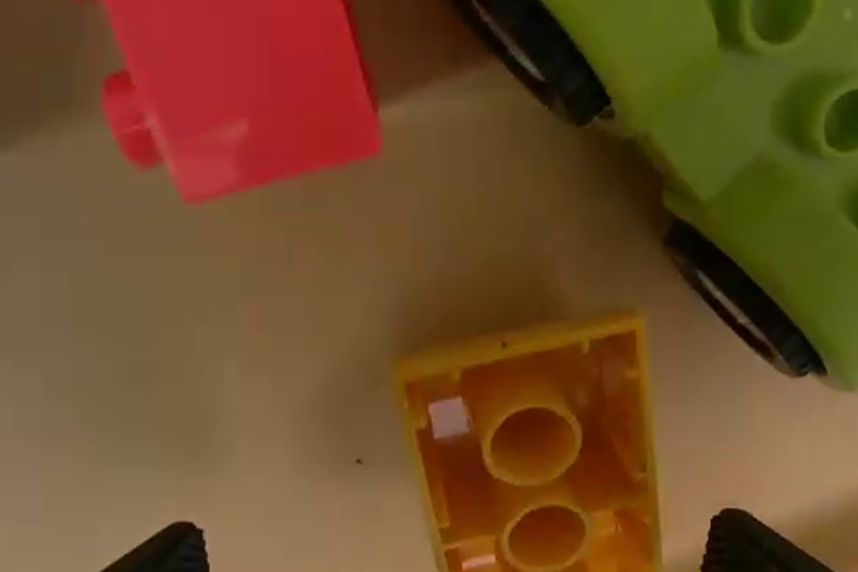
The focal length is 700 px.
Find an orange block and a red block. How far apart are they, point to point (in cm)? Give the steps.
Orange block: pixel (546, 532), depth ≈ 10.3 cm
Red block: pixel (235, 22), depth ≈ 5.9 cm
Difference in the image plane ≈ 6.6 cm
Depth difference = 10.3 − 5.9 = 4.4 cm
Distance = √(difference in the image plane² + depth difference²) = √(6.6² + 4.4²) = 7.9 cm
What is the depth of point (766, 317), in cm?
8.7
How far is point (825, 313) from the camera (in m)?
0.082
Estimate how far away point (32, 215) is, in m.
0.094
